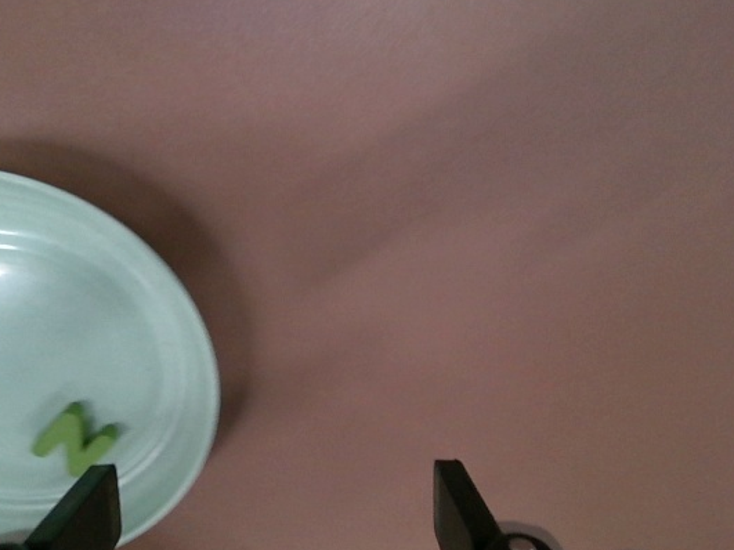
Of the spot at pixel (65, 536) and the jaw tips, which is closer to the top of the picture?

the jaw tips

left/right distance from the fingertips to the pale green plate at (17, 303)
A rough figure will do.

12 cm left

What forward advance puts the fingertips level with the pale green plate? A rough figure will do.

about 8 cm

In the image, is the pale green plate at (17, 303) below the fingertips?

no

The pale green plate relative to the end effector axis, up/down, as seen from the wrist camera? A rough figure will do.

4 cm up

